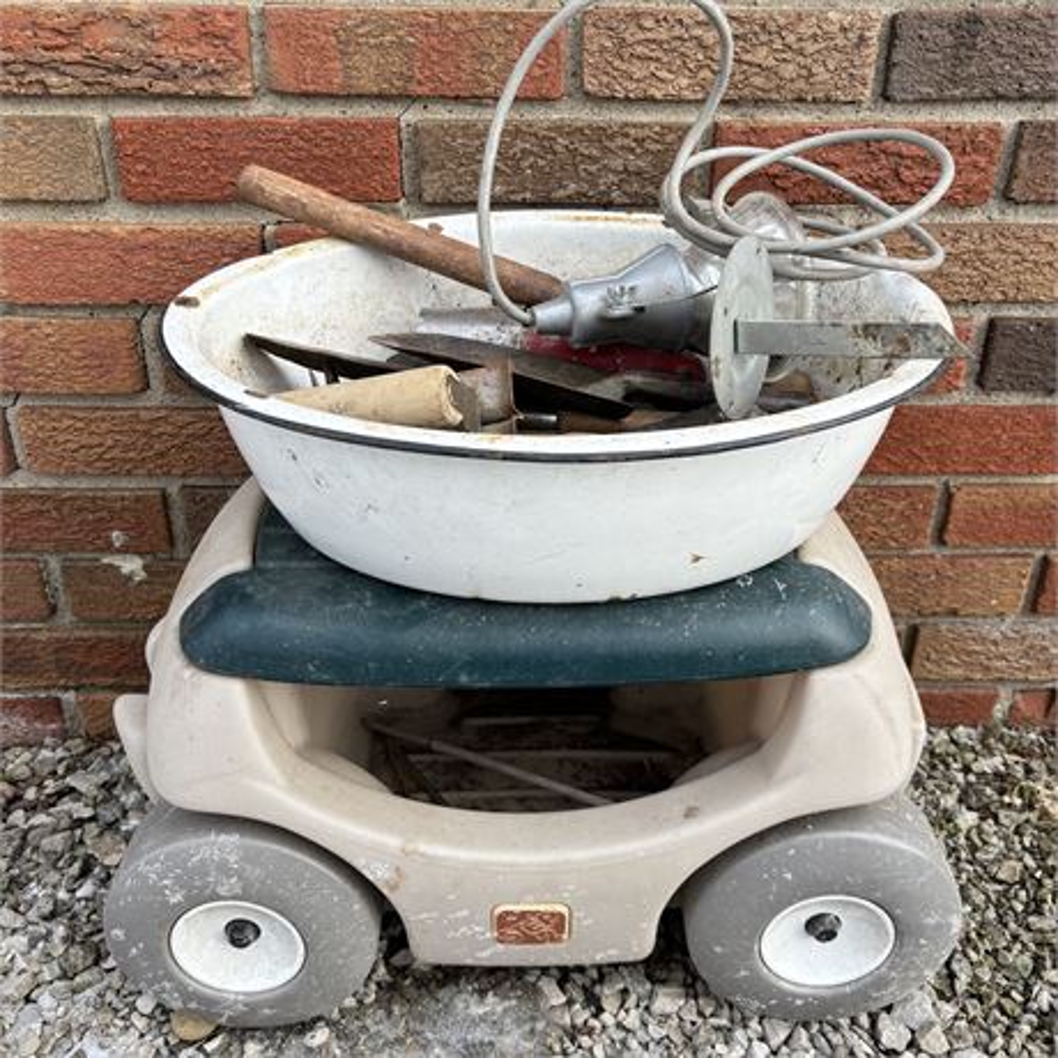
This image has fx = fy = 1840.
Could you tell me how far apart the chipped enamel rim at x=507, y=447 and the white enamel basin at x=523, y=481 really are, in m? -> 0.036 m
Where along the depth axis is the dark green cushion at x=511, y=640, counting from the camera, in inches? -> 44.3 in
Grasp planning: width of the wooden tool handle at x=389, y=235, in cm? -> 2.5 cm
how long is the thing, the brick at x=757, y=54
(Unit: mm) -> 205 mm
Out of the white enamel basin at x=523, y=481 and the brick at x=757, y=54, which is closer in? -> the white enamel basin
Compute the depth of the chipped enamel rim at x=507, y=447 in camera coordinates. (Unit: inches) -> 39.6 in
